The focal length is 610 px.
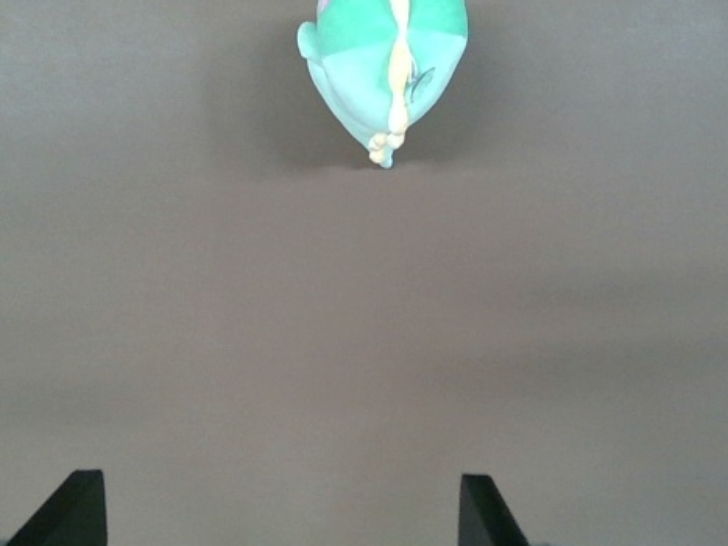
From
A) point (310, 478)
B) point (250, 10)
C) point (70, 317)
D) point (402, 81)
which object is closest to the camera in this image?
point (402, 81)

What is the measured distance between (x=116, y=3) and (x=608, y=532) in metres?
0.736

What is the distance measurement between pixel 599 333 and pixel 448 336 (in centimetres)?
15.3

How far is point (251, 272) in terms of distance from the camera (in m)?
0.592

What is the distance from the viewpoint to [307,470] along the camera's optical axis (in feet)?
2.103

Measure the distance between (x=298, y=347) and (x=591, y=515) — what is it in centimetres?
36.9

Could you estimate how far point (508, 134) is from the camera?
1.886ft

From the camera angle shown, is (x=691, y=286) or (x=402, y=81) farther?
(x=691, y=286)

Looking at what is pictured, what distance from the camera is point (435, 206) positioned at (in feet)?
1.925

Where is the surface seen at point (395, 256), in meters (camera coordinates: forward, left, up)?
(0.596, -0.030, 0.016)

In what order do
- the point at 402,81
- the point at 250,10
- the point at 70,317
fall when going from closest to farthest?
the point at 402,81
the point at 250,10
the point at 70,317

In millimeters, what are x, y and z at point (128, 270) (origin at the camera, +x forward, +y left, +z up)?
(587, 234, 2)

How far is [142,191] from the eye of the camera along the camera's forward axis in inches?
22.47

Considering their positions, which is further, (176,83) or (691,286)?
(691,286)

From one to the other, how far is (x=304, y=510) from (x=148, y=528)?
173 mm

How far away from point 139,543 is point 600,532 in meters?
0.507

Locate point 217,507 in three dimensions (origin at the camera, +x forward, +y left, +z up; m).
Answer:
(0.646, 0.159, -0.255)

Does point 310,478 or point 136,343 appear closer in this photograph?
point 136,343

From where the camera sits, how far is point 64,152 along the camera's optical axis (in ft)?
1.837

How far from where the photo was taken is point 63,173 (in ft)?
1.850

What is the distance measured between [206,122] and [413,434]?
1.239 feet

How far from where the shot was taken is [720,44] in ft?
1.856

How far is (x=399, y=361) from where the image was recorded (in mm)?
619
